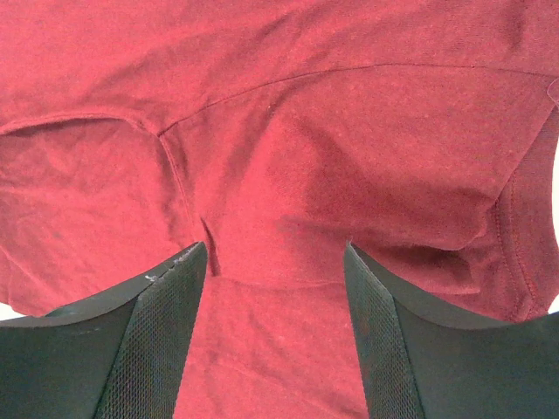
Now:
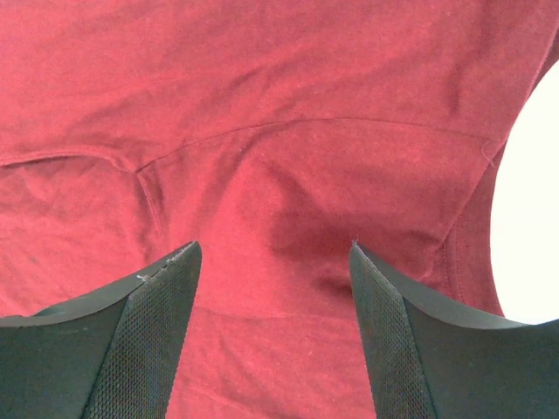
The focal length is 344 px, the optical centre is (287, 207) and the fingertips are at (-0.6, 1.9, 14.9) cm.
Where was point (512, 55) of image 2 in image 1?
out of view
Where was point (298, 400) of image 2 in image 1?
[332, 375]
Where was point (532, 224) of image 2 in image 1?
out of view
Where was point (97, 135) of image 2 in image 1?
[117, 97]
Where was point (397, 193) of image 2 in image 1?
[445, 147]
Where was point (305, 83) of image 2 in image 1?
[340, 27]
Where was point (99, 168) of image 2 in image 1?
[120, 134]
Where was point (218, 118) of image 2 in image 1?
[245, 72]
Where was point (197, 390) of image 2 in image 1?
[226, 365]
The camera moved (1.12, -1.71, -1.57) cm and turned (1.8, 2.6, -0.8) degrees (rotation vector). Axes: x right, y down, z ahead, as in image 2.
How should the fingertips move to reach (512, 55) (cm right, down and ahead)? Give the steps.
Match in image 1: out of view, so can't triangulate
Estimated depth ≈ 17.6 cm
Right of the camera ≈ 11.7 cm
Down from the camera ≈ -7.9 cm
Offset = (right, down, depth) − fingertips = (11.7, -7.9, 17.6) − (-0.6, 1.9, 14.9) = (12.3, -9.8, 2.7) cm
Between the fingers? no
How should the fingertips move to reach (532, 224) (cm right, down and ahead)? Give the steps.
Match in image 1: out of view, so can't triangulate
Estimated depth ≈ 18.7 cm
Right of the camera ≈ 13.5 cm
Down from the camera ≈ 1.0 cm
Offset = (right, down, depth) − fingertips = (13.5, 1.0, 18.7) − (-0.6, 1.9, 14.9) = (14.1, -0.9, 3.8) cm
Between the fingers? no
